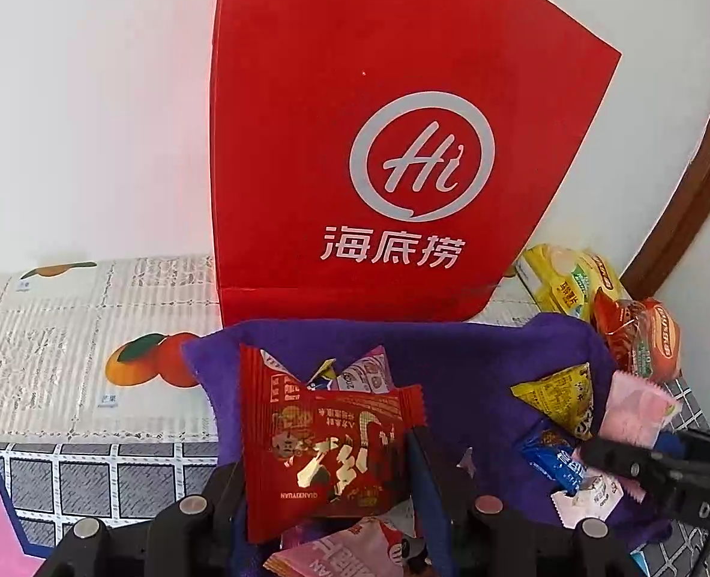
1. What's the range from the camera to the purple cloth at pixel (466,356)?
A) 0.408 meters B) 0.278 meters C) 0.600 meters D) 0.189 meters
B)
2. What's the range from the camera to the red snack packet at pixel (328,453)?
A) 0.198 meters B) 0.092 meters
B)
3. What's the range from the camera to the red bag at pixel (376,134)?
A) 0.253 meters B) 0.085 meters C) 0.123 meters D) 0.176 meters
D)
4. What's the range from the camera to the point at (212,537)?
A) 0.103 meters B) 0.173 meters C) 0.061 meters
C)
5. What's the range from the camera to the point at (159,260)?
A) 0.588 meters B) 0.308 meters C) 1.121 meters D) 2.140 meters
B)
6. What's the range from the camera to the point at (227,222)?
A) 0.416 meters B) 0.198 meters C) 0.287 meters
B)
